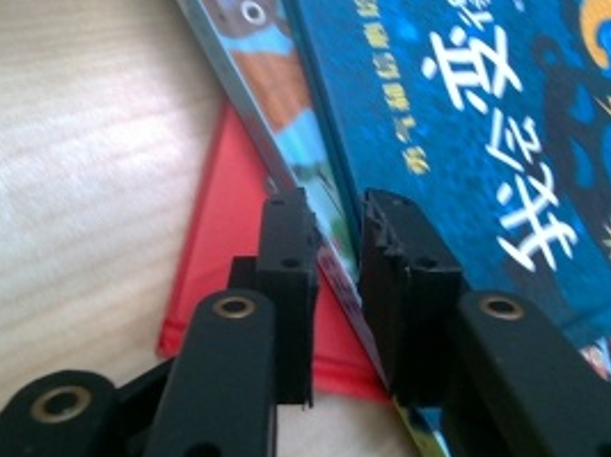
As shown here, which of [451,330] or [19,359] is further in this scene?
[19,359]

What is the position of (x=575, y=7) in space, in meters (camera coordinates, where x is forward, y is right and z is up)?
(0.191, 0.103, 0.084)

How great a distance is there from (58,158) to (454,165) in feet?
0.343

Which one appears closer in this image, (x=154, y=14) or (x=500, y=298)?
(x=500, y=298)

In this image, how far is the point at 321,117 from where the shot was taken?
13.3 centimetres

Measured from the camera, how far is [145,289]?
0.404ft

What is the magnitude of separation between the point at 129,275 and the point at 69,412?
0.069 m

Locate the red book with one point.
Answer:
(225, 247)

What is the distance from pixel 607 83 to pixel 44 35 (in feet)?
0.635

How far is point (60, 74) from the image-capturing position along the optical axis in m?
0.124

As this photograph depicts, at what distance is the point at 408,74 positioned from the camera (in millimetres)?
144

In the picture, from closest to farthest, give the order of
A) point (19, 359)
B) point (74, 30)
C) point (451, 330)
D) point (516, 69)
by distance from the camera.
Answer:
point (451, 330) < point (19, 359) < point (74, 30) < point (516, 69)

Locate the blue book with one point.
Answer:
[534,122]

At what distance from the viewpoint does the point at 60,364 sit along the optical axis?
0.111 m

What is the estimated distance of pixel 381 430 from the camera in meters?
0.147

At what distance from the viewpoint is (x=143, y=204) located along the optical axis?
0.127 meters

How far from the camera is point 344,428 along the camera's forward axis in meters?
0.142

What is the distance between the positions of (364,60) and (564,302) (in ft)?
0.315

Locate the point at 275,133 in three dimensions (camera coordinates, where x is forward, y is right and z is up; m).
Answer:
(0.127, -0.008, 0.024)
